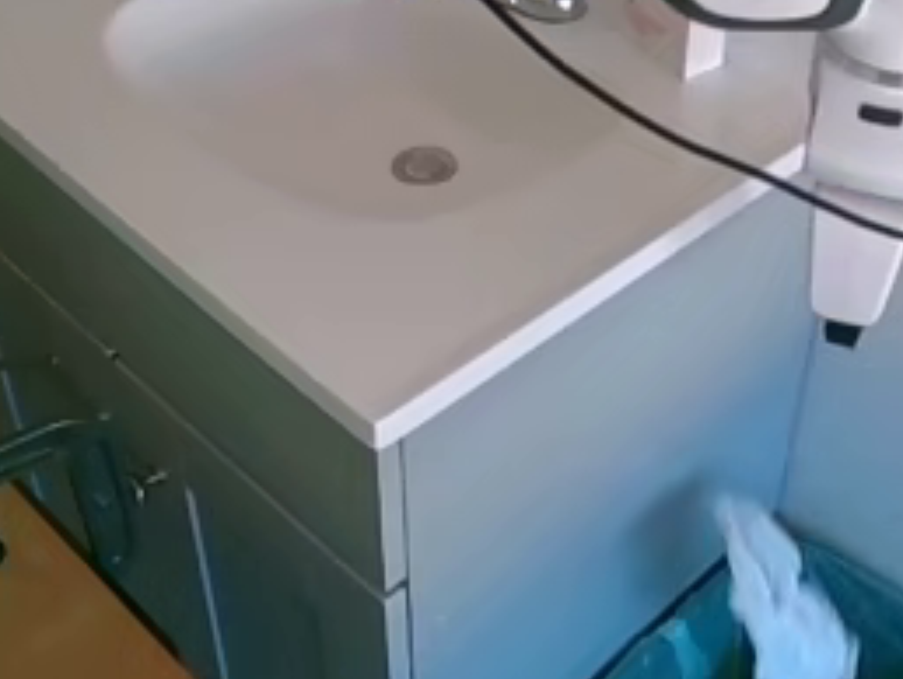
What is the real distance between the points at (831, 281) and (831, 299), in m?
0.011
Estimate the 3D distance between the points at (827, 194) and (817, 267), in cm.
3.9
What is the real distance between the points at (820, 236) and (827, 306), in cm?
4.2
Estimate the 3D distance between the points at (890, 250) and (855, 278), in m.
0.024
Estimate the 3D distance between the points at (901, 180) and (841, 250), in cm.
4.8
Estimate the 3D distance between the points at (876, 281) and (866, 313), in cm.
2.1
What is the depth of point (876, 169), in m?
0.642
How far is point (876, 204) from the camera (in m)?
0.655
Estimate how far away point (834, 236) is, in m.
0.663
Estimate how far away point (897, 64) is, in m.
0.656
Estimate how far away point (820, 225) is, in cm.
66.3
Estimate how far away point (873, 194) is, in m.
0.657
